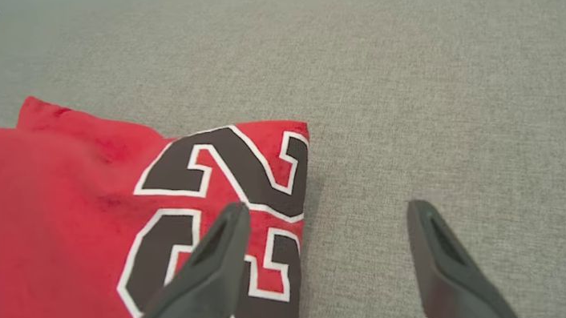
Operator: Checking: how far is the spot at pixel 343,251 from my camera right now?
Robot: 0.180 m
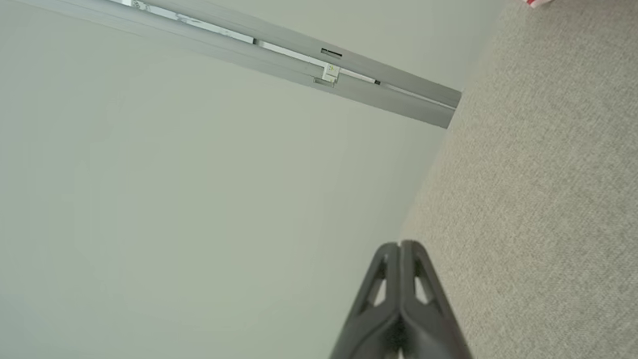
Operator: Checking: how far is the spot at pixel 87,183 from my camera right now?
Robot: 0.737 m
